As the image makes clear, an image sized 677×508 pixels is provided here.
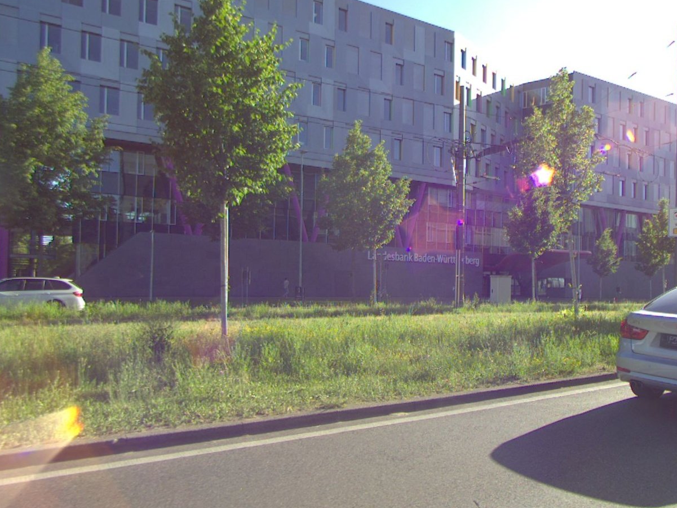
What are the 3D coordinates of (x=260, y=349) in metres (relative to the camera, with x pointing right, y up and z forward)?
(-1.15, -1.36, 8.21)

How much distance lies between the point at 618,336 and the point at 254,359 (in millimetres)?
5118

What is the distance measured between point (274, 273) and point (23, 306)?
3309cm

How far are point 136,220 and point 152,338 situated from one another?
132 ft

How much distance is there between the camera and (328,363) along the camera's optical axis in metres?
7.90

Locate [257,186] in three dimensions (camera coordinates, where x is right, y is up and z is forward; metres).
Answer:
(-1.55, 1.23, 10.72)

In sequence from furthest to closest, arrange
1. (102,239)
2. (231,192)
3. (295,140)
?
1. (102,239)
2. (295,140)
3. (231,192)

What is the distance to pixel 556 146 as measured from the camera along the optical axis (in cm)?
1514

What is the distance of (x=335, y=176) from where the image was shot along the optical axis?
1553 inches

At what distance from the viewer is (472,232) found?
7023 cm

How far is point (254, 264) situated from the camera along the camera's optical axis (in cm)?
4897

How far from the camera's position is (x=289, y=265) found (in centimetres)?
5066

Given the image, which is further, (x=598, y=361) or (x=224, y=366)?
(x=224, y=366)

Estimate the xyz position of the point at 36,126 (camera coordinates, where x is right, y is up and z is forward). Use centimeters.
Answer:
(-1637, 663, 3076)

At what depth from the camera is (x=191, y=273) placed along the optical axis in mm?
46244

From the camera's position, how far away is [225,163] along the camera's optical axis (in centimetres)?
1004

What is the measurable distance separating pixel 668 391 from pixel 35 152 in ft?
101

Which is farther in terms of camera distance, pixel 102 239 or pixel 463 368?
pixel 102 239

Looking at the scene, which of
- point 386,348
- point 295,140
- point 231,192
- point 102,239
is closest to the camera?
point 386,348

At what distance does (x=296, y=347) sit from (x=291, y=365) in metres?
0.42

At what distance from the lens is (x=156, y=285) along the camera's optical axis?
147 feet

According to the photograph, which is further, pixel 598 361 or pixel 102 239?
pixel 102 239

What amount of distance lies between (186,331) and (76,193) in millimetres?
23916
